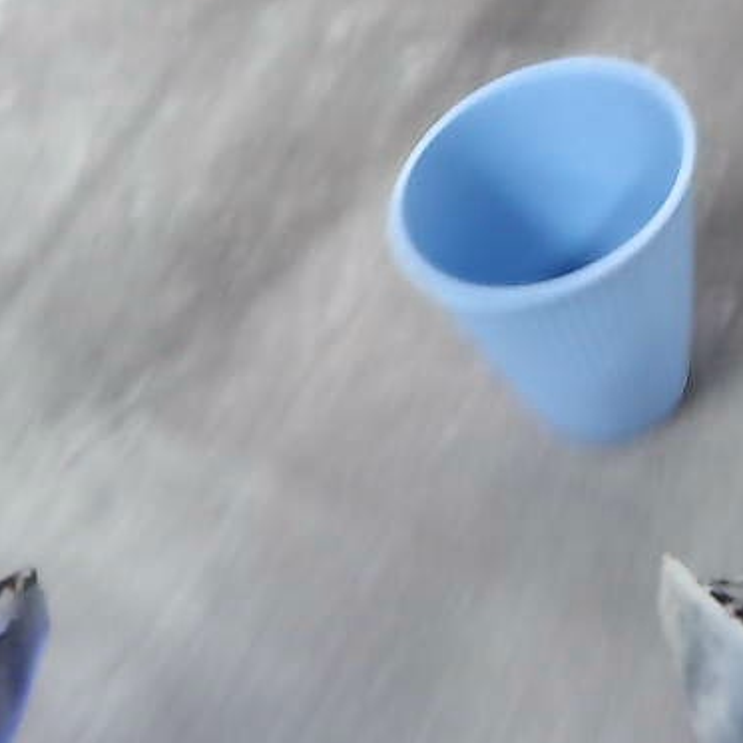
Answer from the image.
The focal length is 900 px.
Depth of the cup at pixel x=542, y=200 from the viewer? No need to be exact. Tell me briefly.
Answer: From the lens, the cup at pixel x=542, y=200 is about 29 cm away.
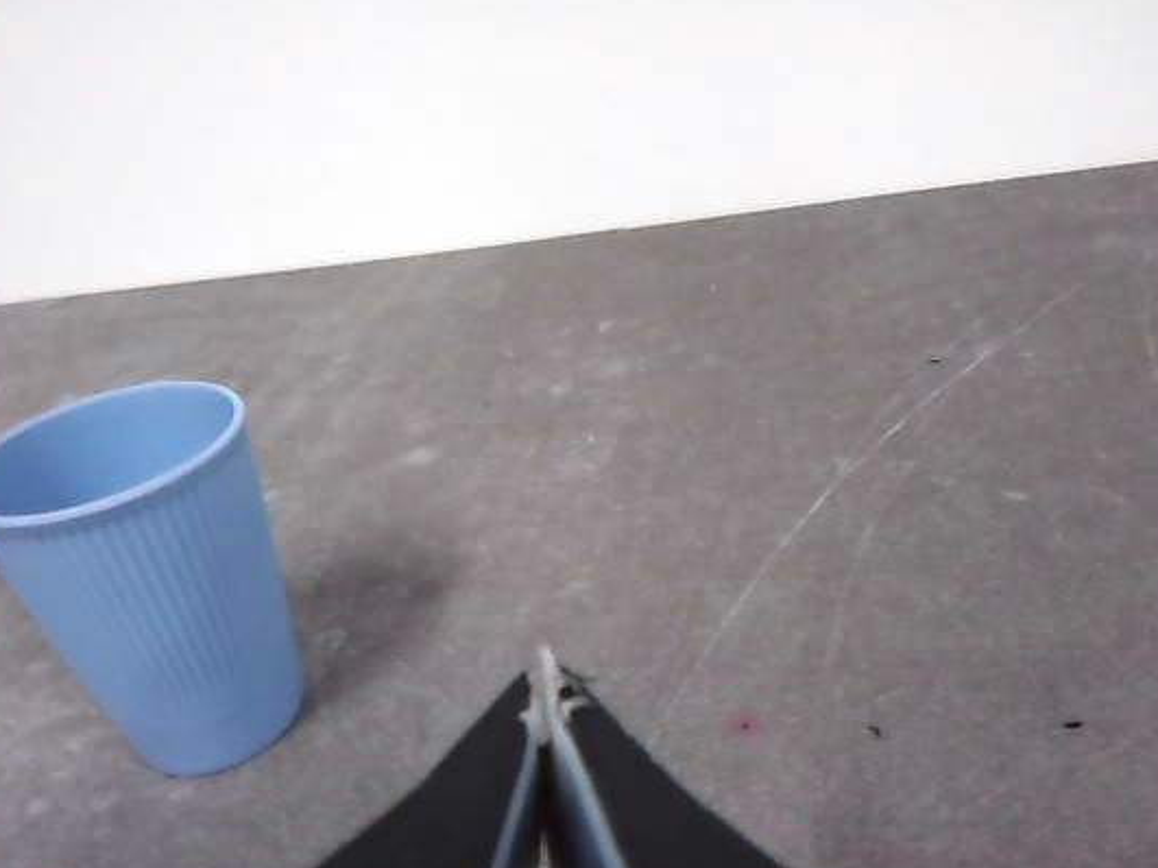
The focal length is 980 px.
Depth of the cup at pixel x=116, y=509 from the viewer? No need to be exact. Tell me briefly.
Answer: From the lens, the cup at pixel x=116, y=509 is about 25 cm away.
